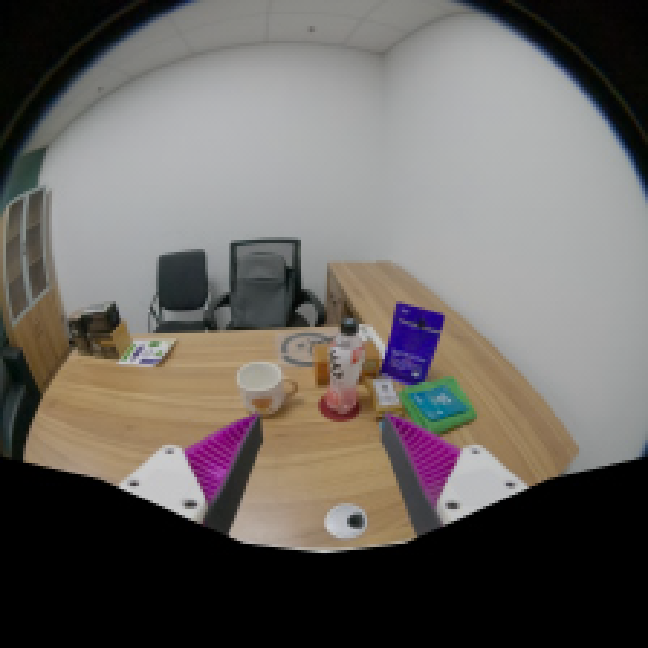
For this image, determine the depth of the spot at pixel 435,371.
From the viewpoint of this photo, the spot at pixel 435,371 is 65.0 cm away.
please estimate depth for the spot at pixel 203,481
From the viewpoint of this photo, the spot at pixel 203,481 is 7.7 cm away.
Compute the norm of the vector from the spot at pixel 203,481 to the spot at pixel 484,339.
The distance of the spot at pixel 203,481 from the spot at pixel 484,339 is about 96.4 cm.
